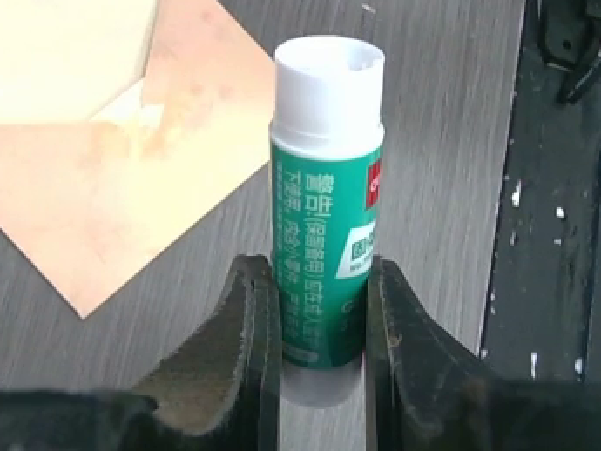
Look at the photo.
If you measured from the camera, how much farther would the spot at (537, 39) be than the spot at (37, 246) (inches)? about 3.0 inches
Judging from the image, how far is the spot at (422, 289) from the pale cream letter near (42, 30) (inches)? about 9.3 inches
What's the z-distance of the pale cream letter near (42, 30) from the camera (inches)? about 13.7 inches
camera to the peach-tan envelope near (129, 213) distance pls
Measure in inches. about 13.4 inches
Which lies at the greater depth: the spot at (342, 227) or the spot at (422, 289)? the spot at (422, 289)
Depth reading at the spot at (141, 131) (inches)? about 13.8 inches
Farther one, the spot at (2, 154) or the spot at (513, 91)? the spot at (513, 91)
